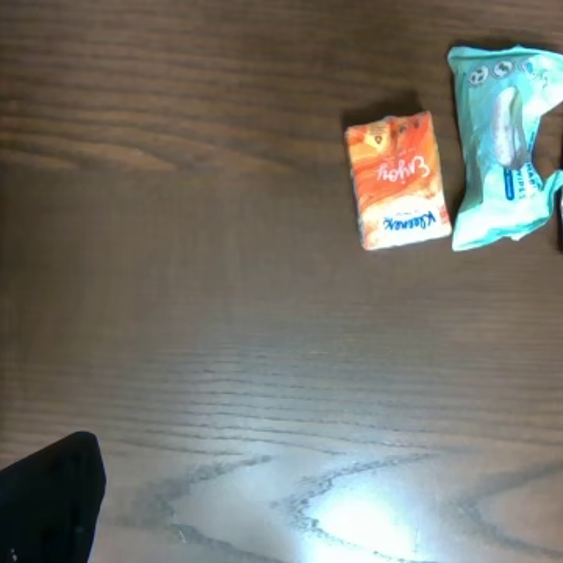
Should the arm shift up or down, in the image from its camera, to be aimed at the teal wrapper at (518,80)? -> up
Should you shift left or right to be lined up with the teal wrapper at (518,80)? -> right
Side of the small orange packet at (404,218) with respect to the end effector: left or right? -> right
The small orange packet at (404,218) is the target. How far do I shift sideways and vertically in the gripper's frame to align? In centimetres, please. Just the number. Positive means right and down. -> 3.5, 2.3
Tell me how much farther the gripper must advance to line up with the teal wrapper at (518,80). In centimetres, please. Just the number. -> 23.5
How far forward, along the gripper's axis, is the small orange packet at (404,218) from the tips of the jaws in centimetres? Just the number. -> 20.7
